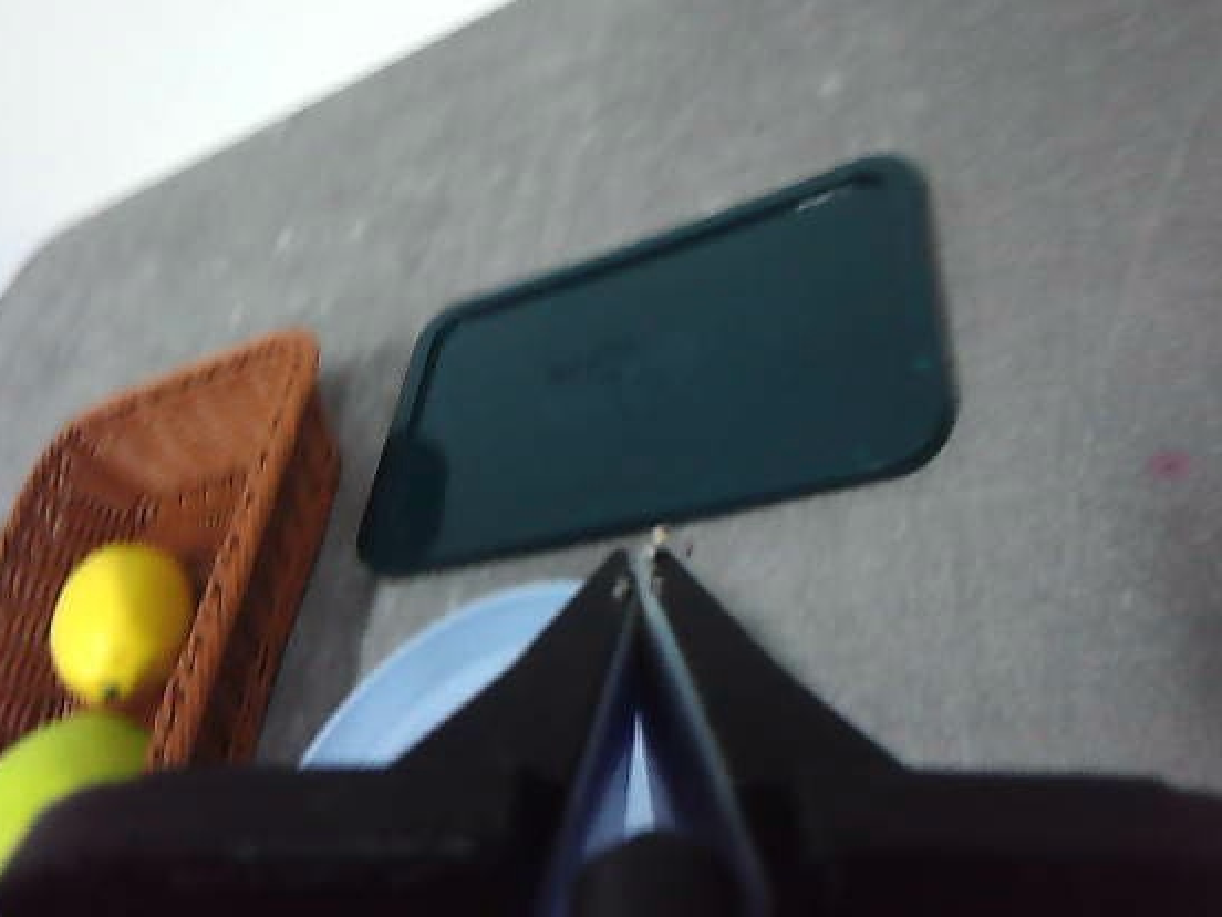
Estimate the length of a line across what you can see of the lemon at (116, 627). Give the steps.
True size ≈ 6.8 cm
Edges: (84, 699), (153, 548)
Size in pixels = √((153 − 84)² + (699 − 548)²) = 166 px
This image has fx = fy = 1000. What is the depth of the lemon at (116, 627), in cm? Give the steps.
Distance from the camera = focal length × true size ÷ size in pixels = 1000 × 6.8 ÷ 166 = 41.0 cm
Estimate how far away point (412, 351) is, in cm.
51.9
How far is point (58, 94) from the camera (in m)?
0.860
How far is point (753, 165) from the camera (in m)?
0.480
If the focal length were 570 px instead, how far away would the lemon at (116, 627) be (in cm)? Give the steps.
Distance from the camera = focal length × true size ÷ size in pixels = 570 × 6.8 ÷ 166 = 23.3 cm
